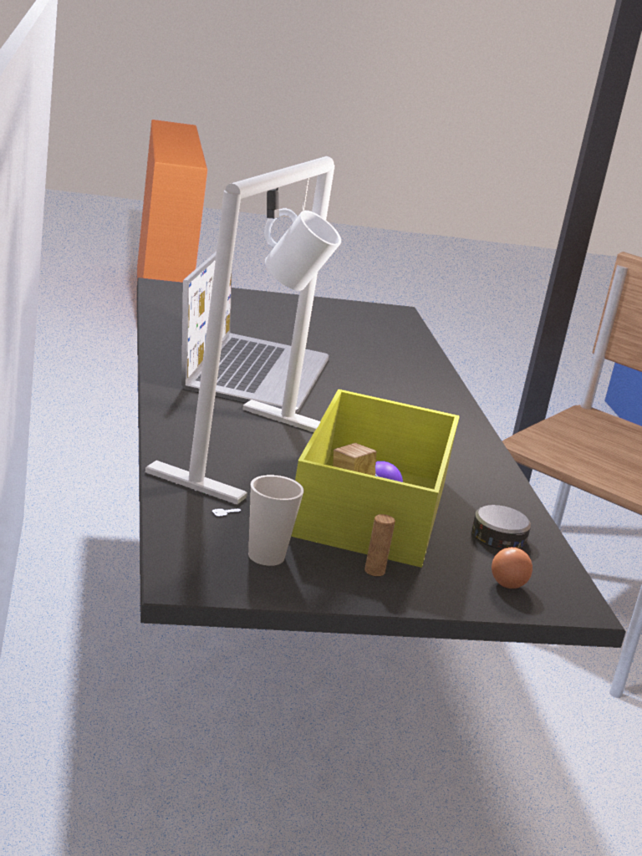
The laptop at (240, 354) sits 2.36 meters from the camera.
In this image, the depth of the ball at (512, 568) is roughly 1.67 meters.
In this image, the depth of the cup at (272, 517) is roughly 1.62 meters.
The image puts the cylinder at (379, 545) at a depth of 1.65 meters.
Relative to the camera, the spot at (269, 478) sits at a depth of 1.66 meters.
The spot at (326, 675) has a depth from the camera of 2.56 meters.
